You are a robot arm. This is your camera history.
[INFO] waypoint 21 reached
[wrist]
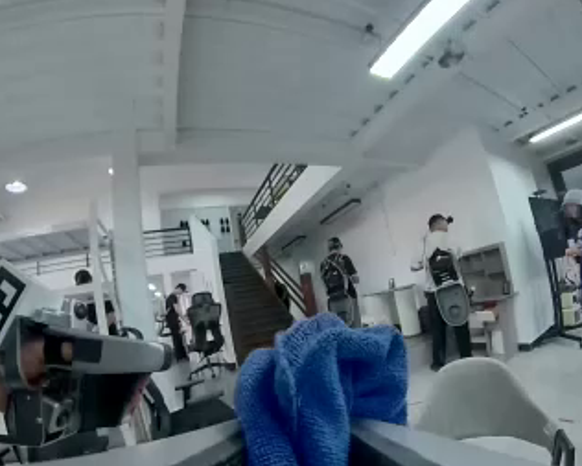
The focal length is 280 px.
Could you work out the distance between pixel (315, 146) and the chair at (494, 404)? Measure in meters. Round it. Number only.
3.0

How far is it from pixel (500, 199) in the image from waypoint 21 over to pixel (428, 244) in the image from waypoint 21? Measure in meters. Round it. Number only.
1.1

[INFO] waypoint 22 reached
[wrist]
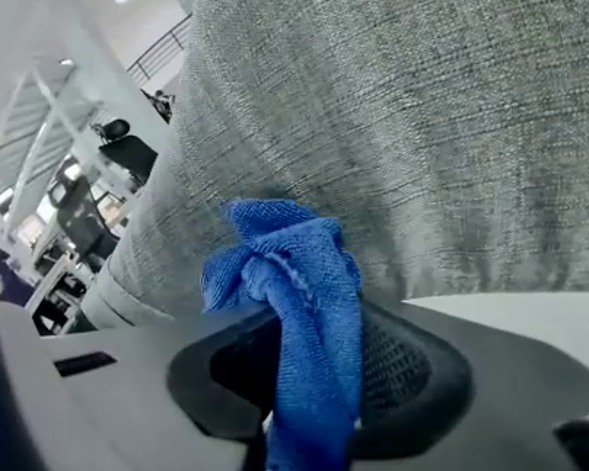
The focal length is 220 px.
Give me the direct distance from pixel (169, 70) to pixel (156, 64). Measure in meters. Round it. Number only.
0.5

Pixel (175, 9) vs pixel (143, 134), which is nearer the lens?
pixel (143, 134)

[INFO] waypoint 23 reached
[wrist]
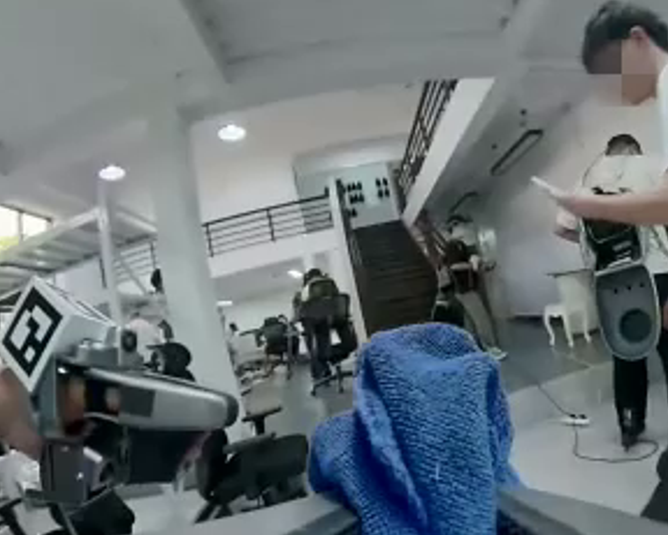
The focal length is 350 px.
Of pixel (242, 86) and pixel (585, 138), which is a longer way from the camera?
pixel (585, 138)

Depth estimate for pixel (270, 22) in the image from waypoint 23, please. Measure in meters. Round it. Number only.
2.1

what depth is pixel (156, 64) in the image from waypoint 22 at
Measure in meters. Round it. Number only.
5.5

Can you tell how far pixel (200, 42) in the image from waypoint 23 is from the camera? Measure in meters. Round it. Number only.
2.0

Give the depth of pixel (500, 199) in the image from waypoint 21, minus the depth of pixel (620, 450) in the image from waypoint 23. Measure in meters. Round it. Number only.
1.6

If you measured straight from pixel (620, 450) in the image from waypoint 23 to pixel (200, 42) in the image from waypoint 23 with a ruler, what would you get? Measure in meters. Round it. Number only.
3.4

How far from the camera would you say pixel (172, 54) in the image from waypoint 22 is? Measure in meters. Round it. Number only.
5.4

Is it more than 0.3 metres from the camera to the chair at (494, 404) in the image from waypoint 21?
Yep.

